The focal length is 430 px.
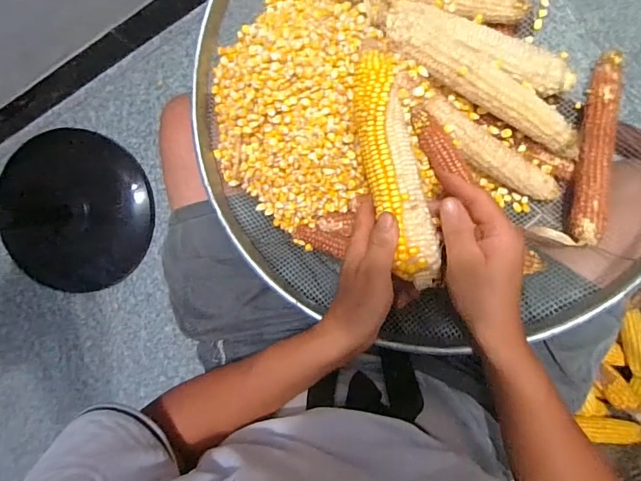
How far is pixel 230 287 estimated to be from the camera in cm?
48.2

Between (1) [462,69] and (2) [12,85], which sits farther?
(2) [12,85]

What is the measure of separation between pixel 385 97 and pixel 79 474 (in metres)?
0.37

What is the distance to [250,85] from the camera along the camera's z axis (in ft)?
1.52

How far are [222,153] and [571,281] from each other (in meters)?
0.40

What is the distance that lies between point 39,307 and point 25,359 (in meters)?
0.12

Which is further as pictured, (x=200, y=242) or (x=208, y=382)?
(x=200, y=242)

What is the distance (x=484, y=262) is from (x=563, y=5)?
0.74 meters

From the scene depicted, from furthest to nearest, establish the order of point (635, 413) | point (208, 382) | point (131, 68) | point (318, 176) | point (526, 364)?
point (131, 68) > point (635, 413) > point (318, 176) > point (208, 382) > point (526, 364)

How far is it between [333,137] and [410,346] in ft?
0.75

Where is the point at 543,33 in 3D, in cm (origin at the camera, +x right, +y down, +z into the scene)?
(43.5, -40.4, 82.9)

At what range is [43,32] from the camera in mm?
798

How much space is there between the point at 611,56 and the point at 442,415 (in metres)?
0.41

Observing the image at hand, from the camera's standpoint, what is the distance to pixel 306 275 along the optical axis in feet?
1.61

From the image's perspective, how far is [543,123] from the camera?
0.43 meters

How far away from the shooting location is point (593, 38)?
822 millimetres

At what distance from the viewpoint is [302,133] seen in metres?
0.46

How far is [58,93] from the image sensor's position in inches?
35.50

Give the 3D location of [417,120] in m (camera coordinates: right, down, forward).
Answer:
(0.097, -0.120, 0.425)

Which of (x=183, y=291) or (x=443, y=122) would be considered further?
(x=183, y=291)

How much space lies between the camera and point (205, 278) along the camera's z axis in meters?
0.49

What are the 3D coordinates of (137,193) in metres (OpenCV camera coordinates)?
(-0.427, -0.109, 0.991)

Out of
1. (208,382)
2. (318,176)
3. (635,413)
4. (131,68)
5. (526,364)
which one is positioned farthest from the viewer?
(131,68)
